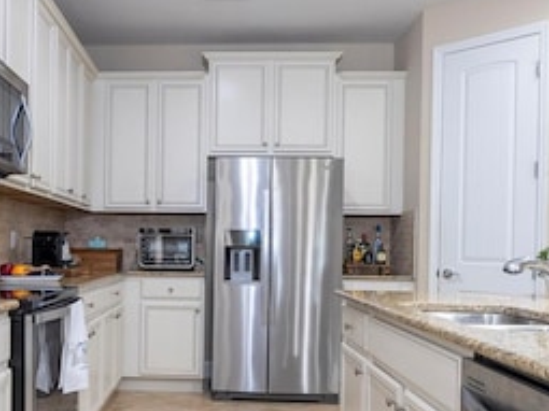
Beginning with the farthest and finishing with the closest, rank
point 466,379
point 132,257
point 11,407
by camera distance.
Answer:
point 132,257 → point 11,407 → point 466,379

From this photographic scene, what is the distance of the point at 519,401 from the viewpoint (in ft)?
3.72

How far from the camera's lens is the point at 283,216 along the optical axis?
406cm

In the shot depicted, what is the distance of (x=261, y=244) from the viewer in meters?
4.04

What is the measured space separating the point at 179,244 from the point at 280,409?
1.49 m

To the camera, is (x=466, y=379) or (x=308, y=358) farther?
(x=308, y=358)

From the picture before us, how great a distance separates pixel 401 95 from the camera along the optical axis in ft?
15.2

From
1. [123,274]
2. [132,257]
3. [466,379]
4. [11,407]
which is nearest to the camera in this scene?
[466,379]

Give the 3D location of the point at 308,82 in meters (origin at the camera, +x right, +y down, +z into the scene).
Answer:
(0.21, -0.92, 4.54)

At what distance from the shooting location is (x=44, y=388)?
1861 mm

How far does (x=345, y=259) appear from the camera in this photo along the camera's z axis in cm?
476

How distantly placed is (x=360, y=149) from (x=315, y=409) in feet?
6.46

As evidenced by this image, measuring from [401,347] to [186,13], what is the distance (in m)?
3.16

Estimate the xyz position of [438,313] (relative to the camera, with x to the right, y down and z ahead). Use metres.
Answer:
(0.54, 0.38, 2.08)

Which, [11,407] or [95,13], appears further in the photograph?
[95,13]

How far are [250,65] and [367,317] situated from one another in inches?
110

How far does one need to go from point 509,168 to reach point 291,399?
2073 millimetres

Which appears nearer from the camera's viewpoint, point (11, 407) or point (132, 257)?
point (11, 407)

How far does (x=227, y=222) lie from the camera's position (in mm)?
4018

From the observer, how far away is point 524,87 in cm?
391

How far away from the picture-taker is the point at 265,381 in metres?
3.96

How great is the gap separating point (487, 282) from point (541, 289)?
0.29 metres

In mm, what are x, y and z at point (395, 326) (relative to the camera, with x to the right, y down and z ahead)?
(360, 386, 1868)
